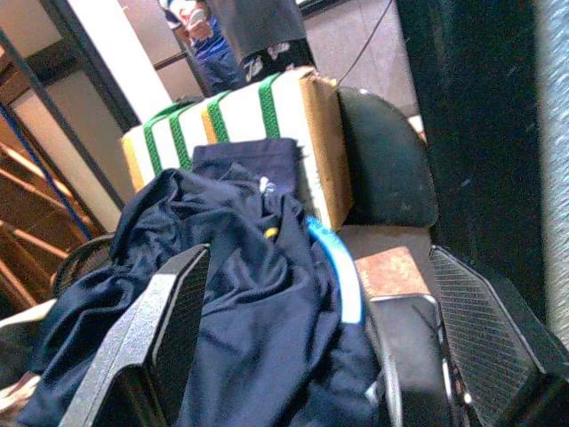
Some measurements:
depth separation the spot at [228, 171] to the spot at [4, 108] (cm): 78
closer to camera (the spot at [132, 221] vs the spot at [92, 54]): spot at [132, 221]
proximity winner the spot at [312, 193] vs the spot at [89, 331]: spot at [89, 331]
direct distance the spot at [4, 108]–the spot at [92, 54] (cm): 36
sensor-to-spot at [381, 382] distance (cm): 19
